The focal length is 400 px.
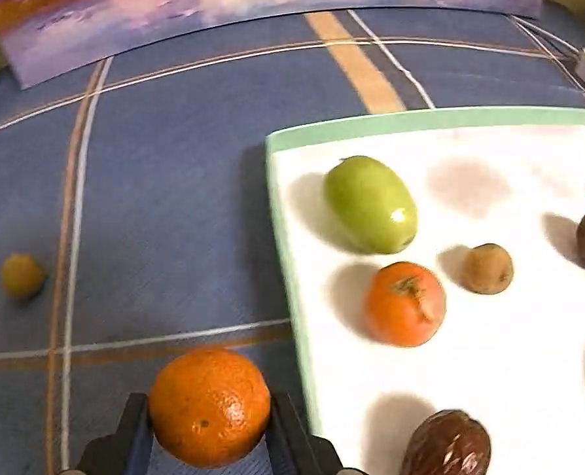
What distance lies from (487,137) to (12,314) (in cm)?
30.8

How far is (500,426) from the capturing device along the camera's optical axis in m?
0.148

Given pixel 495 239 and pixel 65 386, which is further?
pixel 495 239

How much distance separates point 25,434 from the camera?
15.0 centimetres

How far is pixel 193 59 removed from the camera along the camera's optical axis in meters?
0.309

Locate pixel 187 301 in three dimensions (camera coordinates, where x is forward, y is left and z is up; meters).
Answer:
(0.189, 0.051, -0.031)

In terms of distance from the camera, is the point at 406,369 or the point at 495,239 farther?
the point at 495,239

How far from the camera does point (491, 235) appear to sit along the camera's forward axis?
0.201m

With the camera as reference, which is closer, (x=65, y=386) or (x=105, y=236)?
(x=65, y=386)

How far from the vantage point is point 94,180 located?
23.8cm

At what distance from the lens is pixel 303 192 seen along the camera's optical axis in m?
0.218

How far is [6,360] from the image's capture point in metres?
0.172

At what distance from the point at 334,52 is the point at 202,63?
0.345 feet

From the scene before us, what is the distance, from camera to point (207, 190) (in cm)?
22.6

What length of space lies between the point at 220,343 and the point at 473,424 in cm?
11.6

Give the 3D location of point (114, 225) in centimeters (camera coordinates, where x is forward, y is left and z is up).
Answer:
(21.7, 10.2, 0.9)

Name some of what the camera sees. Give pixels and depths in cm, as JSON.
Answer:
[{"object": "small brown fruit", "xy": [489, 269], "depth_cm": 17.2}, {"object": "small yellow-brown fruit", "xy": [22, 276], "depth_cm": 18.5}, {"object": "white tray", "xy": [502, 350], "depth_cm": 16.7}]

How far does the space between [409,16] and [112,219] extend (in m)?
0.332
